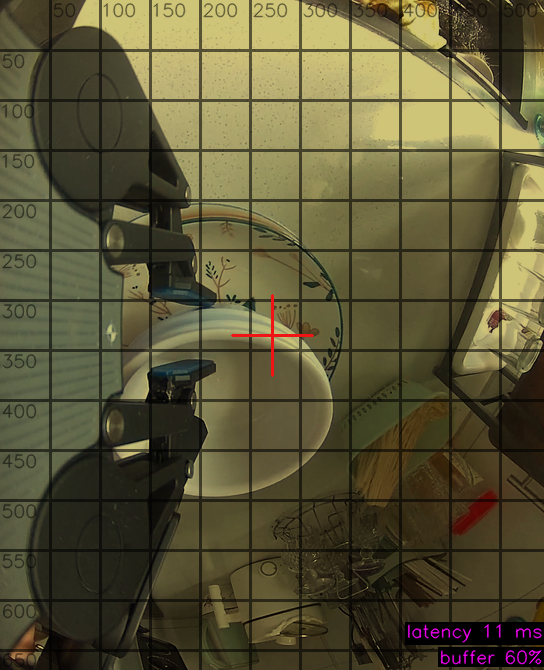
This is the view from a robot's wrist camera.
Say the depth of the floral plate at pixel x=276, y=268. Estimated at 20.3 centimetres.
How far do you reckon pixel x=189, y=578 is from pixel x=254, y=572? 15.2 centimetres or so.
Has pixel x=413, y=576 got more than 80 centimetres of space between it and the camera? No
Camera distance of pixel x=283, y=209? Estimated at 21.6 centimetres.
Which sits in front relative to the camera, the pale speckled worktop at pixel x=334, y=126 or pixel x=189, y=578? Closer: the pale speckled worktop at pixel x=334, y=126
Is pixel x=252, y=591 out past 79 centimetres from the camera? No
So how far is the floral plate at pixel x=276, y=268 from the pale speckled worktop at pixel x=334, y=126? roughly 11.8 centimetres
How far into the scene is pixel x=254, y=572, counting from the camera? I'd say 51.1 centimetres.
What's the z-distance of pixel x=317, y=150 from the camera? Estimated at 19.9 centimetres.
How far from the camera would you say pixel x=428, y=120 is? 20.6 centimetres or so.
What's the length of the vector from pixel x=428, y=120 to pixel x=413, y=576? About 72.3 centimetres apart.
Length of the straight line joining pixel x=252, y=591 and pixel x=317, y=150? Straight line: 71.4 centimetres.
